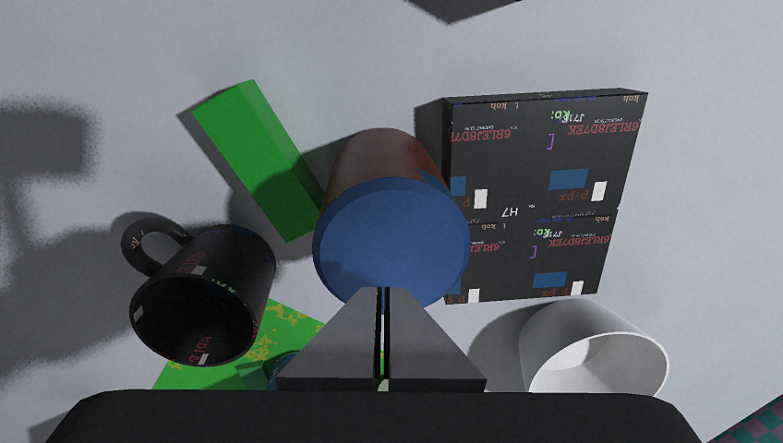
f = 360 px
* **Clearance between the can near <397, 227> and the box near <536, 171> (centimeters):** 0.6 cm
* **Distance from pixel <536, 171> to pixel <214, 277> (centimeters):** 21.1 cm
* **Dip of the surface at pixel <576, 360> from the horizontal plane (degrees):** 1 deg
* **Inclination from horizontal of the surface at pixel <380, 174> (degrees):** 88 deg
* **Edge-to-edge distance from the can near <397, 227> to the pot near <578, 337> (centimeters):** 14.2 cm
